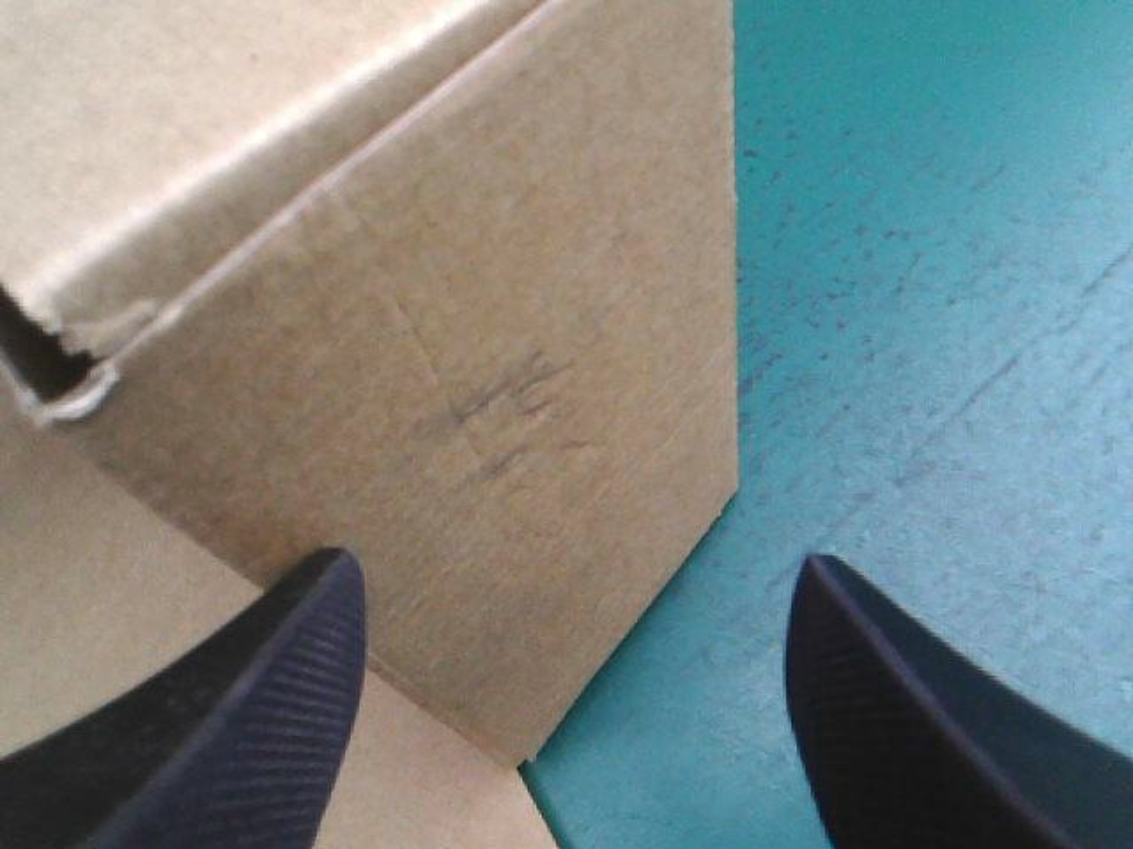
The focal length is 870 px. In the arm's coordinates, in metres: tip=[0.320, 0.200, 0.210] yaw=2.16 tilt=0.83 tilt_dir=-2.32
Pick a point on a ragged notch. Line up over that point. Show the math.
Ragged notch: pixel (71, 379)
Spot straight below the gripper: (679, 707)
Error right in the picture: about -0.034 m
Error up in the picture: about 0.011 m
Picture right, in the arm's axes = (cos(yaw), sin(yaw)) = (cos(2.16), sin(2.16)) = (-0.556, 0.831)
Picture up, in the arm's axes = (-sin(yaw), cos(yaw)) = (-0.831, -0.556)
Move = error right * picture right + error up * picture up = -0.034 * (-0.556, 0.831) + 0.011 * (-0.831, -0.556) = (0.010, -0.034) m
Target = tip + move = (0.320, 0.200) + (0.010, -0.034) = (0.330, 0.166) m
Length of the move = sqrt(0.010^2 + (-0.034)^2) = 0.035 m
Lined up to begin with (within 0.02 m)? 0.035 >= 0.02, so no
